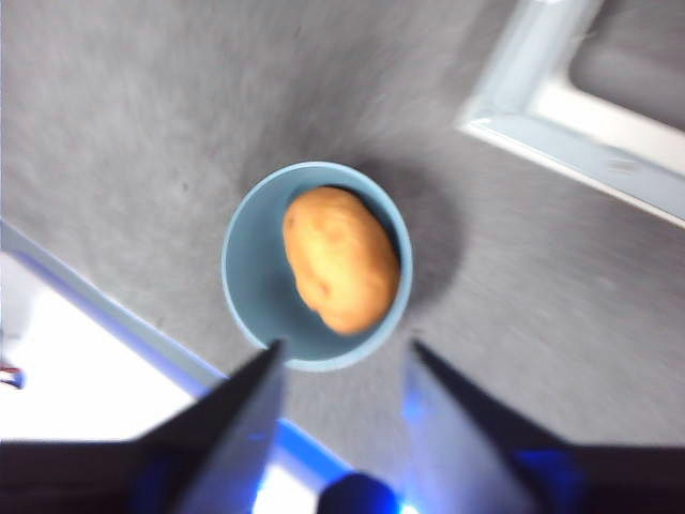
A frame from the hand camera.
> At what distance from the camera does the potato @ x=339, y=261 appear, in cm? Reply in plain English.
27.1cm, roughly.
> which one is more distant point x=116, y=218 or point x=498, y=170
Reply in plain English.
It would be point x=116, y=218.
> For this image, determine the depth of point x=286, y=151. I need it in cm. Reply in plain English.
Somewhere near 35.4cm.
